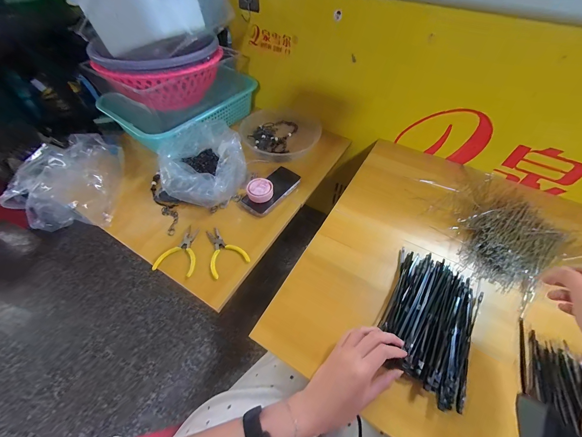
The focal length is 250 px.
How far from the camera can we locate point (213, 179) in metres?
0.55

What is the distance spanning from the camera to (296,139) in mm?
727

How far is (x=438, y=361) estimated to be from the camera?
1.161ft

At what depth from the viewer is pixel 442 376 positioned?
343mm

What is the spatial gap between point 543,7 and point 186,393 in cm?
139.4

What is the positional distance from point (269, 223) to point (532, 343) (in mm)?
477

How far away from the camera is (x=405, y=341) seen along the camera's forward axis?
14.12 inches

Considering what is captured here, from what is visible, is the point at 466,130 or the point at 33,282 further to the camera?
the point at 33,282

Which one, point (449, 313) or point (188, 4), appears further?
point (188, 4)

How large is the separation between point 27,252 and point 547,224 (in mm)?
1729

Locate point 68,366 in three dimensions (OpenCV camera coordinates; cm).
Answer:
(-71.8, 47.9, 81.9)

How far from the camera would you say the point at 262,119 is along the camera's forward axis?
2.533 feet

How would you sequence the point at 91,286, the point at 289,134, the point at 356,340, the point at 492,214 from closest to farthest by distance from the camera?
the point at 356,340
the point at 492,214
the point at 289,134
the point at 91,286

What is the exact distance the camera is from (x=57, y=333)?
0.88 meters

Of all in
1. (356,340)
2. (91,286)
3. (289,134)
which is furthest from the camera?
(91,286)

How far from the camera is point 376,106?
27.45 inches

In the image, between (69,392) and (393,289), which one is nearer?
(393,289)

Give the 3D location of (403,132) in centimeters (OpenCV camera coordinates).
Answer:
(28.9, -22.1, 65.1)

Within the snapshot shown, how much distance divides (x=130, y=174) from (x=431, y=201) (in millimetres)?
738

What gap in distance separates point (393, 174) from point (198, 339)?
80.8cm

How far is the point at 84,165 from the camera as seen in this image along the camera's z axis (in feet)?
2.00

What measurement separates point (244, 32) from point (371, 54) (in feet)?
1.12

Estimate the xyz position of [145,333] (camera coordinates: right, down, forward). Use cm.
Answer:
(-50.4, 39.8, 87.8)
